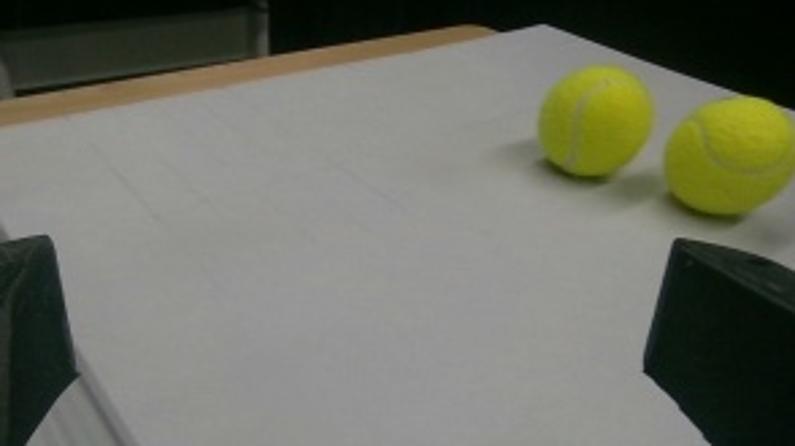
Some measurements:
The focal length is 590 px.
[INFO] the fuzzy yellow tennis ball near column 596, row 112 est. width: 6.2 centimetres
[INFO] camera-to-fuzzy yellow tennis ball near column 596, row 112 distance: 33.4 centimetres
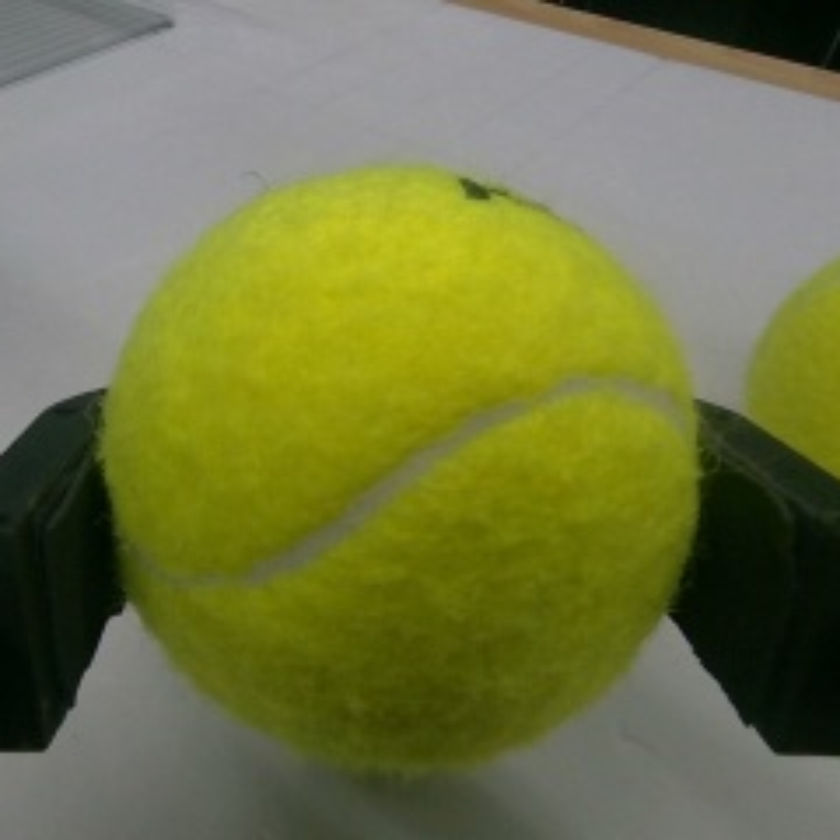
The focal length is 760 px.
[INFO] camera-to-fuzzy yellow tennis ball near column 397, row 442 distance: 5.3 centimetres
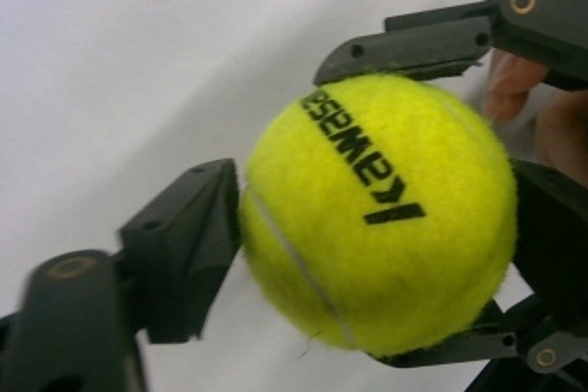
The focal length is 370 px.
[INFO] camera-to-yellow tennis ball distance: 7.7 centimetres
